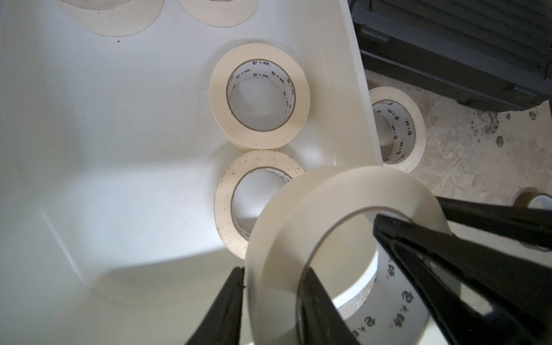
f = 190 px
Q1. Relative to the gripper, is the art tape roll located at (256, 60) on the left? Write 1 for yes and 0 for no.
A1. 1

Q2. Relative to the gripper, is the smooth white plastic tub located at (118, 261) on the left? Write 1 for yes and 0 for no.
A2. 1

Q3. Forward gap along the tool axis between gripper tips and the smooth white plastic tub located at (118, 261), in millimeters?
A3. roughly 86 millimeters

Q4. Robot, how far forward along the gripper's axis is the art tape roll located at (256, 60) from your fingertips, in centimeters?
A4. roughly 19.1 centimeters

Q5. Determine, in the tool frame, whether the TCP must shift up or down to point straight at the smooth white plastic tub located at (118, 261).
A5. down

